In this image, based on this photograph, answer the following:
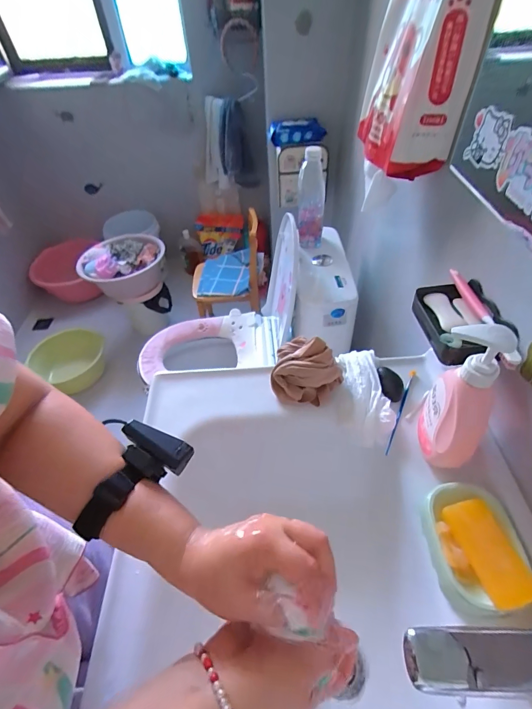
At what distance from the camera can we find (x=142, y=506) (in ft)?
1.01

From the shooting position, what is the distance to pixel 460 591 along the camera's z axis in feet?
1.16

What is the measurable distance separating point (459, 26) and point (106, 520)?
2.301 feet

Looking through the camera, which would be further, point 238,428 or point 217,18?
point 217,18

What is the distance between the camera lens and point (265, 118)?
1.50 metres

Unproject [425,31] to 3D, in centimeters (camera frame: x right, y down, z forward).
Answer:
(22.5, -45.4, 49.8)

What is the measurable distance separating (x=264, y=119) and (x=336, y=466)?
153.4 cm

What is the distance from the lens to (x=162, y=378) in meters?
0.61

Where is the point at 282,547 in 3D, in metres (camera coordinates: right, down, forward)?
(0.013, 0.154, 0.275)

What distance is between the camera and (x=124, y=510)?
305 millimetres

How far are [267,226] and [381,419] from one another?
1714mm

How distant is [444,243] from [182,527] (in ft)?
3.42

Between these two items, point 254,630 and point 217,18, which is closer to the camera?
point 254,630

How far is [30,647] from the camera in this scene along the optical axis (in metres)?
0.26

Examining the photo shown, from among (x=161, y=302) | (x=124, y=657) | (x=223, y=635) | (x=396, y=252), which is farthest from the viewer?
(x=161, y=302)

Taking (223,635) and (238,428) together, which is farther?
(238,428)

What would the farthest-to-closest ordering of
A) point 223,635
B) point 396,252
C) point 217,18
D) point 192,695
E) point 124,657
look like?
point 217,18 → point 396,252 → point 124,657 → point 223,635 → point 192,695

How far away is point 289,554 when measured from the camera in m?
0.27

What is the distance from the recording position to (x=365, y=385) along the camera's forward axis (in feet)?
1.78

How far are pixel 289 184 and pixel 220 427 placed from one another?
1102 mm

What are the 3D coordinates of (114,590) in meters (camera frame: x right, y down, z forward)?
(-0.173, 0.270, 0.397)

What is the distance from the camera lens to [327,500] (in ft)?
1.64

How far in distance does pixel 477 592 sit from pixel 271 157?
139.3 centimetres
